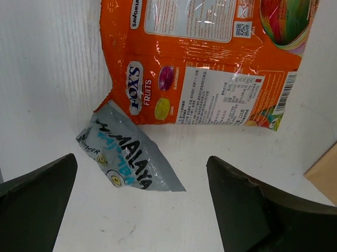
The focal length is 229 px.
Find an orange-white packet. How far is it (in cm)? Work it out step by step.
Pixel: (208, 61)
Endpoints: (103, 52), (300, 61)
Size in pixels = sqrt((300 - 103)^2 + (61 - 52)^2) = 197 px
Actual size ≈ 14.7 cm
Distance = focal length * actual size / size in pixels = 229 * 14.7 / 197 = 17.1 cm
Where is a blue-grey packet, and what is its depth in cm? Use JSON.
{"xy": [124, 157], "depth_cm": 18.1}
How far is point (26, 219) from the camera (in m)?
0.091
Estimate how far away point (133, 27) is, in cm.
16.3
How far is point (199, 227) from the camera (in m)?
0.273
